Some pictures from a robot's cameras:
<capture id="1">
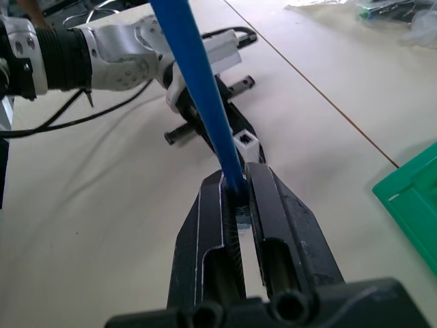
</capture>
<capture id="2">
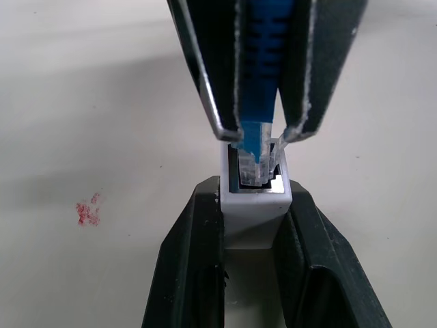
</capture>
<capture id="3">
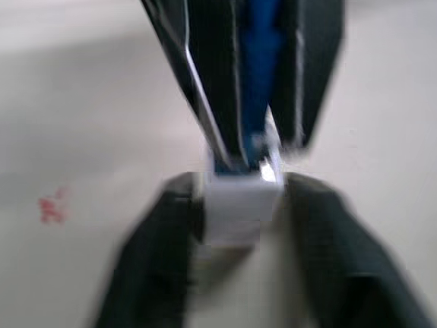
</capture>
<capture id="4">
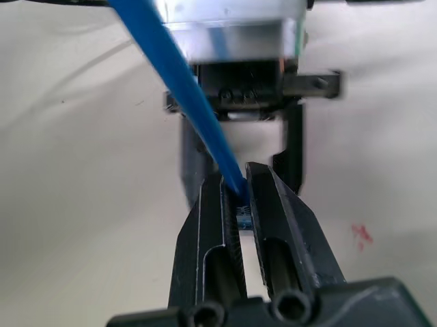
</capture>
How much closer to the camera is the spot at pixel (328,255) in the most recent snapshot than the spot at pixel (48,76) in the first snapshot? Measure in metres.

0.189

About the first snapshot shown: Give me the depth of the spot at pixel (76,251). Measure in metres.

0.269

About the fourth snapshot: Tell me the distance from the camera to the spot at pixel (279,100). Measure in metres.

0.119

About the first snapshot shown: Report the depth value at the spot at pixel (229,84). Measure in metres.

0.360

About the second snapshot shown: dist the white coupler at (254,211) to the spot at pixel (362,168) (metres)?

0.063

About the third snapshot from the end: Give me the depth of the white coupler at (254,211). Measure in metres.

0.071

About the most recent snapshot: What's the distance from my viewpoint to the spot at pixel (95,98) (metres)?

0.217

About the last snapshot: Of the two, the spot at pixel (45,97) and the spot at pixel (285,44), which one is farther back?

spot at pixel (45,97)

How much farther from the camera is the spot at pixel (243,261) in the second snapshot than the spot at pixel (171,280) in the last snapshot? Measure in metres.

0.025

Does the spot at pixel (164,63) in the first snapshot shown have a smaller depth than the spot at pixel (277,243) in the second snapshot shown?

no

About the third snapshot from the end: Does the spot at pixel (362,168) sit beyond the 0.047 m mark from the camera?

yes

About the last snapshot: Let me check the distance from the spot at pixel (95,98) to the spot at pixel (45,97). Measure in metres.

0.049

